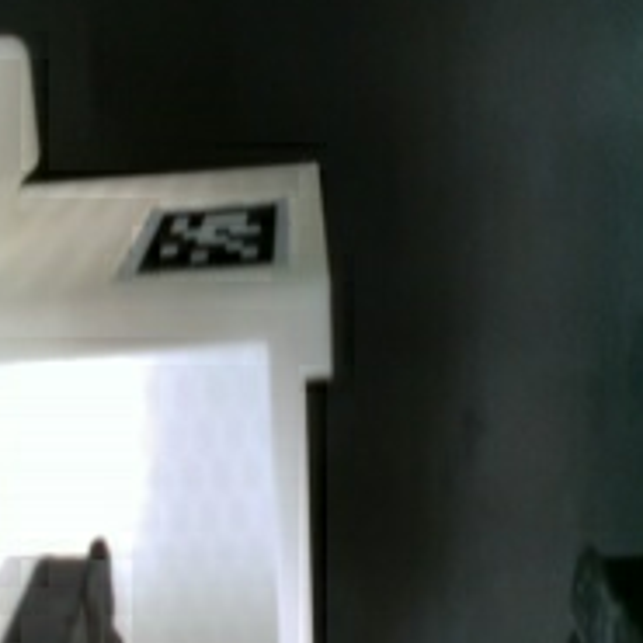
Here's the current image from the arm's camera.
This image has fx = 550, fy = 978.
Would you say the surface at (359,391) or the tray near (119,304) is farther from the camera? The surface at (359,391)
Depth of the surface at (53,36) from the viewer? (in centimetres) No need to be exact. 11 centimetres
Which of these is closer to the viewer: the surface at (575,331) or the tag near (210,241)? The tag near (210,241)
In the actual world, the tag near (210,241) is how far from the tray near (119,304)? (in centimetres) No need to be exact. 2 centimetres
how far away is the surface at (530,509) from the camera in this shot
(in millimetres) 130 millimetres
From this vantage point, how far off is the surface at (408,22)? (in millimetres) 108 millimetres
